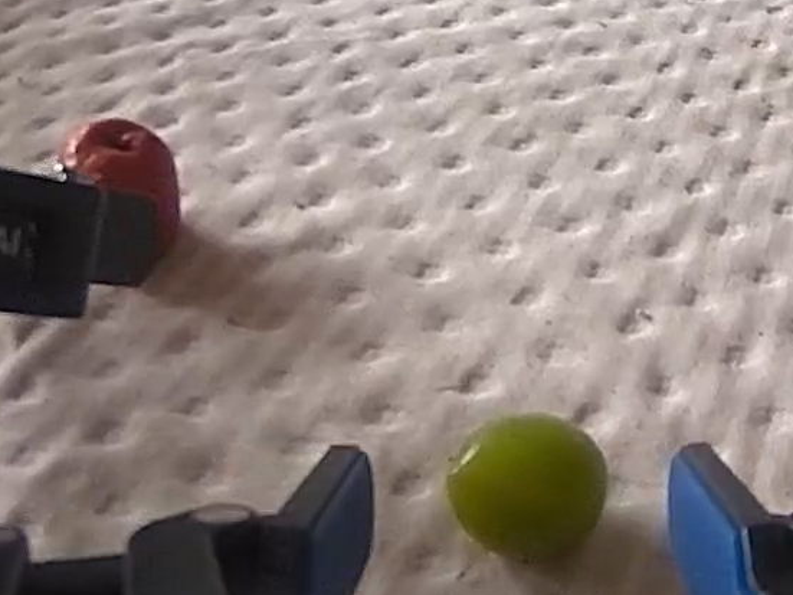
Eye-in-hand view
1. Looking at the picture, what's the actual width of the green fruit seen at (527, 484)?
~2.7 cm.
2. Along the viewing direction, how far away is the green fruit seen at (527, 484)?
~17.7 cm.
